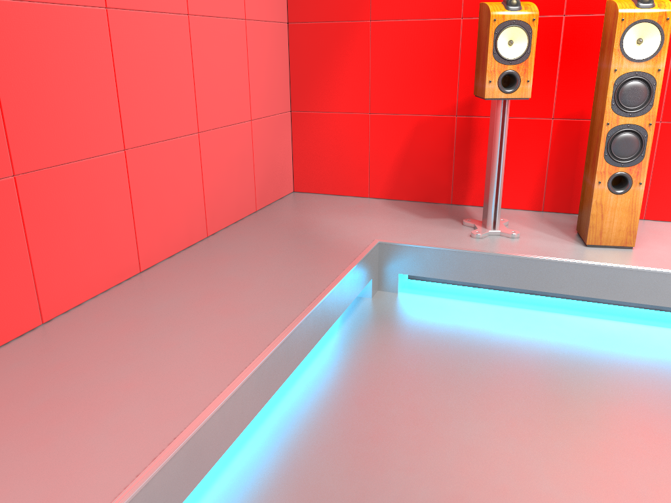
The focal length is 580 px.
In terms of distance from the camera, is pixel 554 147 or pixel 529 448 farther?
pixel 554 147

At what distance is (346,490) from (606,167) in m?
1.78

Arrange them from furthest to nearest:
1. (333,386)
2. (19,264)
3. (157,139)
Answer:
(157,139) > (333,386) > (19,264)

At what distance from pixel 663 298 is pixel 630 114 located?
30.3 inches

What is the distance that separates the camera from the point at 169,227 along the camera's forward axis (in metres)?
2.52

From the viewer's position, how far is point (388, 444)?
172 cm

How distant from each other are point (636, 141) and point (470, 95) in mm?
957

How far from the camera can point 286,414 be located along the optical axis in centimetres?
186

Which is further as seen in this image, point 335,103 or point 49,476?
point 335,103

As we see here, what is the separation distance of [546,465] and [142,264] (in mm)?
1664

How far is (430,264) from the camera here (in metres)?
2.67

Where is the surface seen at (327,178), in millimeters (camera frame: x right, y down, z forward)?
(-46, -450, 3581)

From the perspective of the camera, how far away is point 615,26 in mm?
2329

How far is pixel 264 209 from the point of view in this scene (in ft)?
10.8

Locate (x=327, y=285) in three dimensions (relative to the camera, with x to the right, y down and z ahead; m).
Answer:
(-0.03, 0.13, 2.22)

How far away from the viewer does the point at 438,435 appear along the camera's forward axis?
1.76 m

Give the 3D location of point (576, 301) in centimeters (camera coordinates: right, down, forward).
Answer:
(111, 23, 267)

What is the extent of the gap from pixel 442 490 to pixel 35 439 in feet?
3.35

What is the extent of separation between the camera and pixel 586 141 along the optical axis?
300 centimetres

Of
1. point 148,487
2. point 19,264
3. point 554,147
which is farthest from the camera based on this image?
point 554,147

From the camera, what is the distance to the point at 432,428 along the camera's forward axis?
5.86 feet

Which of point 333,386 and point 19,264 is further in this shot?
point 333,386

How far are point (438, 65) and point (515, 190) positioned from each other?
803mm
